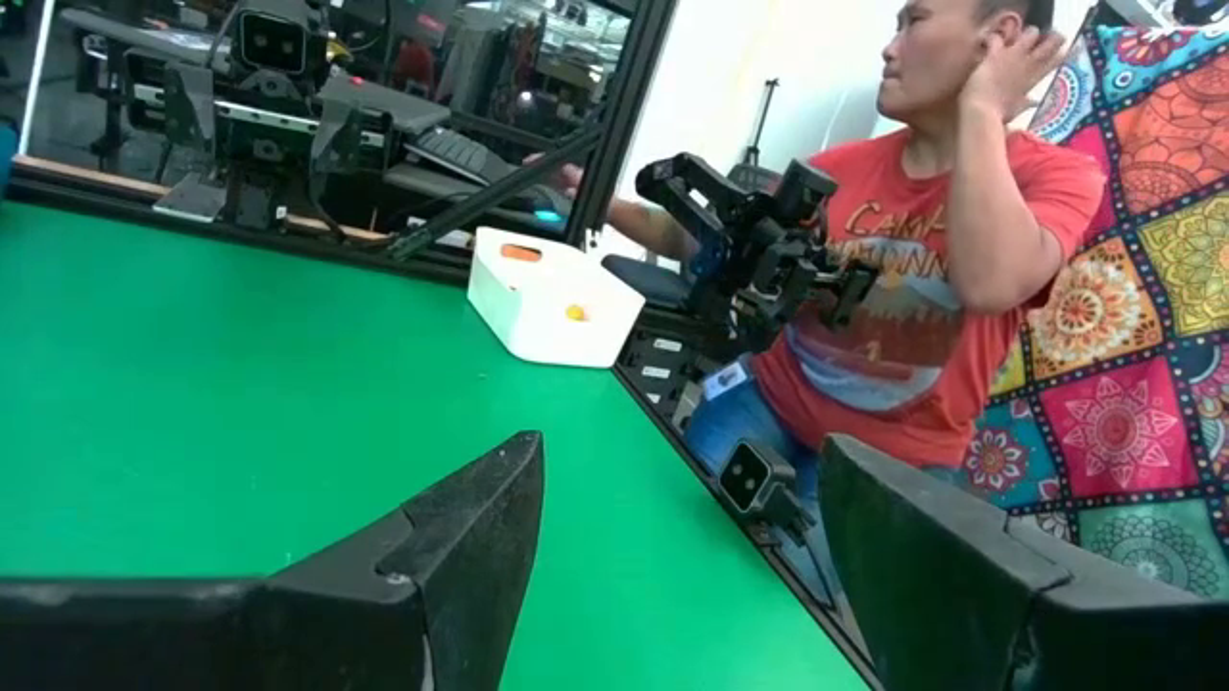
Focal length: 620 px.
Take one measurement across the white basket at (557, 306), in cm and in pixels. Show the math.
Physical size: about 19.4 cm
Edges: (469, 285), (634, 322)
Apparent size = sqrt((634 - 469)^2 + (322 - 285)^2) = 169 px
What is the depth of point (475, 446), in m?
0.46
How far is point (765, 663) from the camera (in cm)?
35.1
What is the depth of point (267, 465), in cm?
36.2
